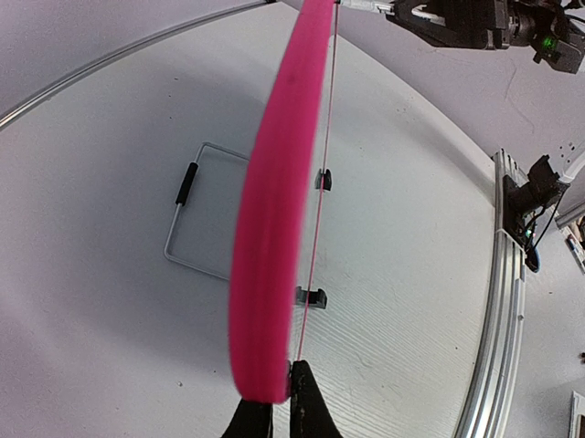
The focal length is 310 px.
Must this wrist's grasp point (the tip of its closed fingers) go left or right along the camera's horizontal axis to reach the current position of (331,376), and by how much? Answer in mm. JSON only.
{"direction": "right", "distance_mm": 48}

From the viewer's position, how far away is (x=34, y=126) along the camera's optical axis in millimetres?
297

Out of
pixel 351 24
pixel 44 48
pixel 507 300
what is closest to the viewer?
pixel 44 48

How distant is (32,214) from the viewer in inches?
10.00

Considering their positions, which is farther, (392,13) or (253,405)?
(392,13)

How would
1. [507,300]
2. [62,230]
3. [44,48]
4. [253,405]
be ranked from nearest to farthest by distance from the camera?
[253,405] → [62,230] → [44,48] → [507,300]

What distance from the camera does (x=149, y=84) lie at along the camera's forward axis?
0.392 m

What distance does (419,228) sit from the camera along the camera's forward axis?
439mm

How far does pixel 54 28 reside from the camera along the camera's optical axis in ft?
0.965

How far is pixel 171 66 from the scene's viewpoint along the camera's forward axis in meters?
0.426

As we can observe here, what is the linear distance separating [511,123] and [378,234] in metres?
0.550

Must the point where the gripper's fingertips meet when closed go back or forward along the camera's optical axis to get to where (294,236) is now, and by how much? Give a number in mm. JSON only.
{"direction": "back", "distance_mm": 29}

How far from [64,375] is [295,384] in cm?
25.5

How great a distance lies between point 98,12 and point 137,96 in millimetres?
165

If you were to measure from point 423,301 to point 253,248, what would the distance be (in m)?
0.384

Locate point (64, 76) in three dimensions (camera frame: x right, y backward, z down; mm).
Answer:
(-327, -351, -204)

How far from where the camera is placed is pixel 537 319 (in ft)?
1.463

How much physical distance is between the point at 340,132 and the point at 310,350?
331 mm

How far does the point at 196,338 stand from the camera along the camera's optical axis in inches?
10.40

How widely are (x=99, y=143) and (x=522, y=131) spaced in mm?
878

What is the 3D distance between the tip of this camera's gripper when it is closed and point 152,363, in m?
0.204

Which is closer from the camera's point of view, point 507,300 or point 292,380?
point 292,380

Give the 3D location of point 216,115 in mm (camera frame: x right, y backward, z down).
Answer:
(-94, -405, -134)

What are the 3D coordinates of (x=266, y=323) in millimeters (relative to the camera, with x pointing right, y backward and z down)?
(-4, -62, 23)

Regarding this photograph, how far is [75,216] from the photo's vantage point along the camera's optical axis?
273mm

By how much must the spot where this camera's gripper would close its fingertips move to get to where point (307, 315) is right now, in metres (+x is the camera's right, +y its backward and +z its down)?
(0.024, -0.221, 0.055)

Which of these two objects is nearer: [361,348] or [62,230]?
[62,230]
